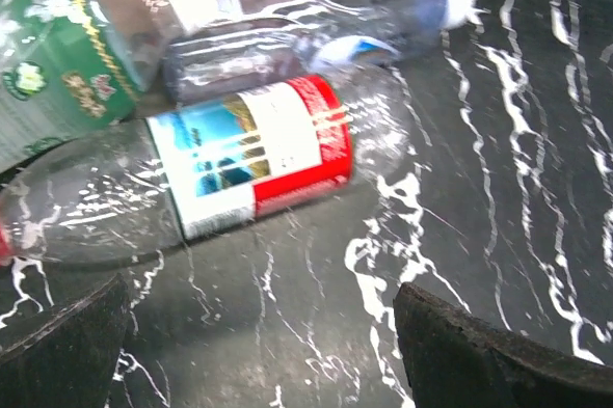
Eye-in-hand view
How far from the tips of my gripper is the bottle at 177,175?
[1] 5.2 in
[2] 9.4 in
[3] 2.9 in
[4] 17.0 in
[3]
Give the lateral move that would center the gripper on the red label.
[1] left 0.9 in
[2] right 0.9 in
[2]
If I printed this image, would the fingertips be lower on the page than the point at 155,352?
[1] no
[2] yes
[1]
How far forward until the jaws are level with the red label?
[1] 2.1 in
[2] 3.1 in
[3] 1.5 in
[2]
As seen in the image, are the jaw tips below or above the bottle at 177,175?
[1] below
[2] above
[1]
